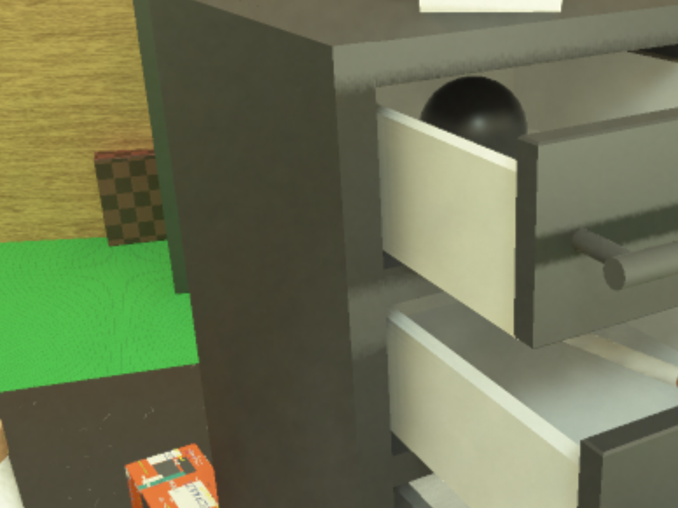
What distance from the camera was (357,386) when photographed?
17.16 inches

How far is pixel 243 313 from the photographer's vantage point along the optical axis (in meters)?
0.569

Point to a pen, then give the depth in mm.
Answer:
(638, 362), 506 mm

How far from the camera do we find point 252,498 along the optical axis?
2.116ft

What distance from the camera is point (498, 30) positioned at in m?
0.410

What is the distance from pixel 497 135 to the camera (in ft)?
1.572

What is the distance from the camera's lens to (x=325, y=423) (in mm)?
480

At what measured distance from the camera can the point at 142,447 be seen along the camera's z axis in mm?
1052
